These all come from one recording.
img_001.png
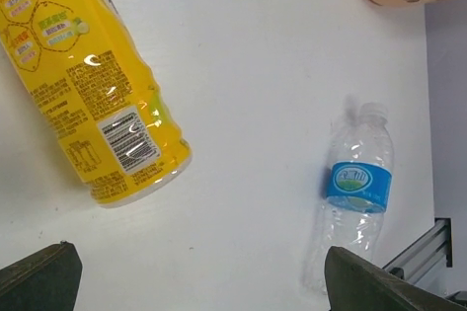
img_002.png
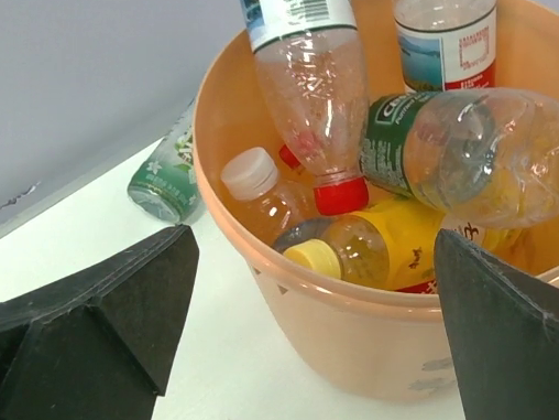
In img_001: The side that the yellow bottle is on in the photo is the left.
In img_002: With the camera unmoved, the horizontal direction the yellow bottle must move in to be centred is left.
